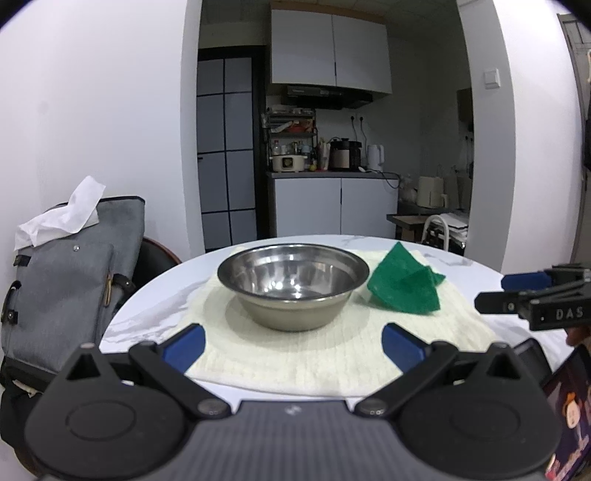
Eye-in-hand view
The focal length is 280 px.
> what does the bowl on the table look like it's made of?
Shiny metal, likely stainless steel
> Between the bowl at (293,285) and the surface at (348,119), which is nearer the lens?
bowl at (293,285)
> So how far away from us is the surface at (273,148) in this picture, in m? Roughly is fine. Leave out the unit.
2.1
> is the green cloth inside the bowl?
No, it's on the table to the right of the bowl.
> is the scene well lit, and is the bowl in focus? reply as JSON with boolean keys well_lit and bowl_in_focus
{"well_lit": true, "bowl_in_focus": true}
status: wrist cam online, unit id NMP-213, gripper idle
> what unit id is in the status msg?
NMP-213
